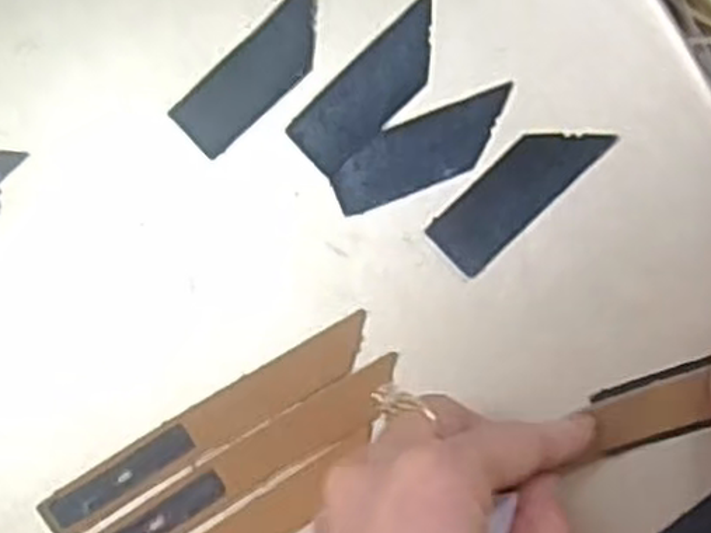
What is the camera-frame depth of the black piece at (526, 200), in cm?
32.0
